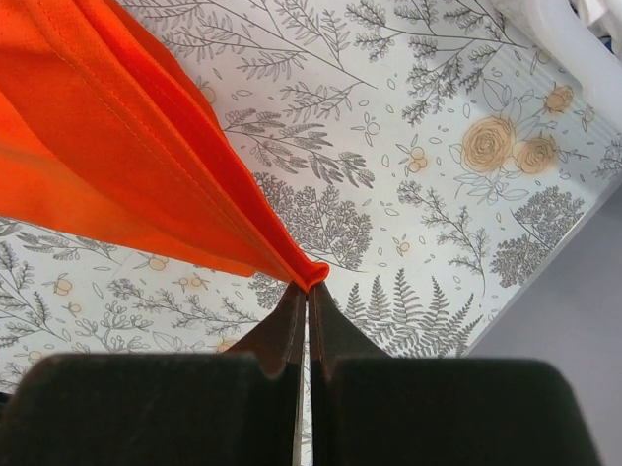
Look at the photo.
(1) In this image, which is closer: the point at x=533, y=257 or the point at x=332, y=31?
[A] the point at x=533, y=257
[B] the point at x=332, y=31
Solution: B
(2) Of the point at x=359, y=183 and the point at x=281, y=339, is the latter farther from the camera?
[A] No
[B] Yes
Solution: A
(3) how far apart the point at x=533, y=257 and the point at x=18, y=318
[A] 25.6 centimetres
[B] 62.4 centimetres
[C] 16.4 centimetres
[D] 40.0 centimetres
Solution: D
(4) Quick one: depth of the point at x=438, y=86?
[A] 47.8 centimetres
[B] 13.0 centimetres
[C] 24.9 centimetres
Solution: C
